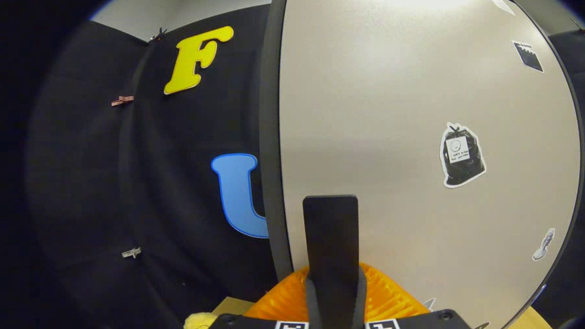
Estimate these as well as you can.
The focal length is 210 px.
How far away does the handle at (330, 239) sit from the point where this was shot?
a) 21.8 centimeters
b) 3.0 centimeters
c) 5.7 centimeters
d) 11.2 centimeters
d
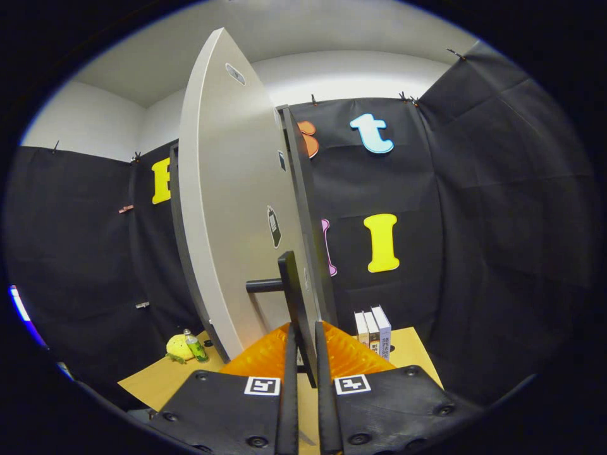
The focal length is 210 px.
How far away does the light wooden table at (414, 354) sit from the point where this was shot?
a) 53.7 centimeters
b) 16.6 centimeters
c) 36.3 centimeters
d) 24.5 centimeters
a
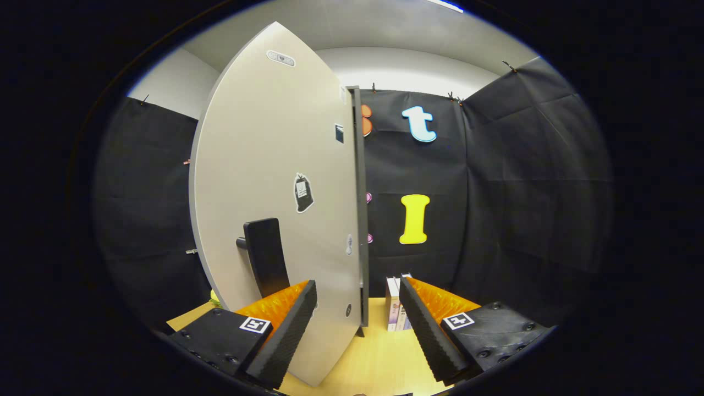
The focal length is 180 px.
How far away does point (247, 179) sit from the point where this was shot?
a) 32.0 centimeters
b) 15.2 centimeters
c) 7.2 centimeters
b
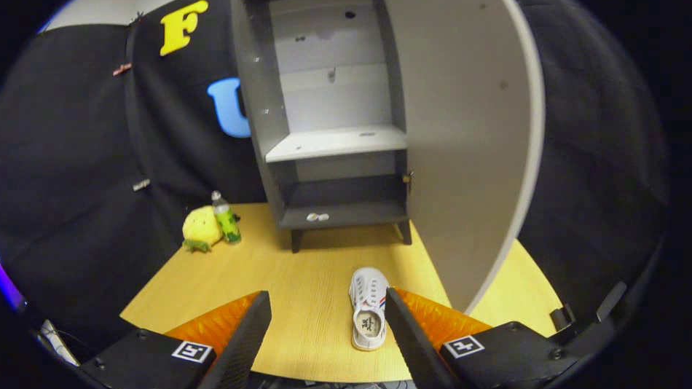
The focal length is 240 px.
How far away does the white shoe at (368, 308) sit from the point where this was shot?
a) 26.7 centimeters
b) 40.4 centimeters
b
